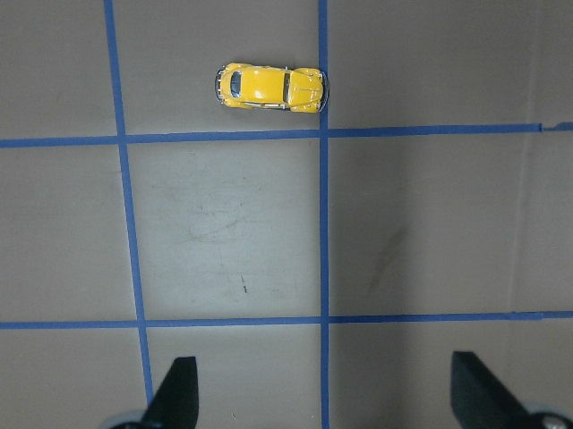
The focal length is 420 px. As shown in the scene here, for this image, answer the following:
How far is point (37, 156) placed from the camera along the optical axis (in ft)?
1.629

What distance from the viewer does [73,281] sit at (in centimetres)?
53.1

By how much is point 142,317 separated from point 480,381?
49.4 cm

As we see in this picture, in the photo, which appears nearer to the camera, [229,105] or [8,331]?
[229,105]

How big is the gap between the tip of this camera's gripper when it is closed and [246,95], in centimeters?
35.6

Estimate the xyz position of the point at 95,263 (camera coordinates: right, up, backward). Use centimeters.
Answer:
(-24.5, -6.0, -52.6)

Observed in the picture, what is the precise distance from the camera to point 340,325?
542mm

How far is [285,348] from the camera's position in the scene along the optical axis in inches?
21.64

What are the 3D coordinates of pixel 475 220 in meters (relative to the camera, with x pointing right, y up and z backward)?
(0.229, -0.005, -0.510)

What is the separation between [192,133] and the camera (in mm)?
490

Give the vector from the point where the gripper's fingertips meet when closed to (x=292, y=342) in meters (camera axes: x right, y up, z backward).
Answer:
(-0.008, -0.110, -0.388)

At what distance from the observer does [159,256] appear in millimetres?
524

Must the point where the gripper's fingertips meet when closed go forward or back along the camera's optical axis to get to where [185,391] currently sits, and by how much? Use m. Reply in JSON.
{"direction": "back", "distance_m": 0.029}

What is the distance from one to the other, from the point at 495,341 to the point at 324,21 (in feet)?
1.494

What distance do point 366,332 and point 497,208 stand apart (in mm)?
225

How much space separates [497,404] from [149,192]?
1.512 feet

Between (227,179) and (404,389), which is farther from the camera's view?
(404,389)

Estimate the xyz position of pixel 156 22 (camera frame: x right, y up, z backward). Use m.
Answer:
(-0.148, 0.216, -0.463)

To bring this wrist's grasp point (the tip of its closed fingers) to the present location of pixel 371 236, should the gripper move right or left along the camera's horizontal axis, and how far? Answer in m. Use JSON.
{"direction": "right", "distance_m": 0.090}

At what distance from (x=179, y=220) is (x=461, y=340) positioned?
0.396m

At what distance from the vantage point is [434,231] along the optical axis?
0.513m

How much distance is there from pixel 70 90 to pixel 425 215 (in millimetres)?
446

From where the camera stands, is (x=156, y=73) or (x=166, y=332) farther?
(x=166, y=332)

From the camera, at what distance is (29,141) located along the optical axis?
492 millimetres

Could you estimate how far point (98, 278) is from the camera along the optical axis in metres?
0.530
